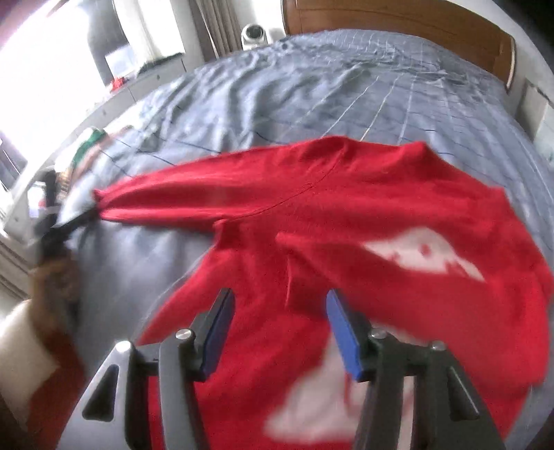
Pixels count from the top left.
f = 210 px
Say the depth of point <108, 331>. Answer: Approx. 0.145 m
Is point <243, 238> set back farther from the camera than point <237, 357>? Answer: Yes
Is it point <254, 411> or point <301, 128> that's closer to the camera? Answer: Point <254, 411>
Which is further into the scene, point <377, 170> or point <280, 118>? Answer: Point <280, 118>
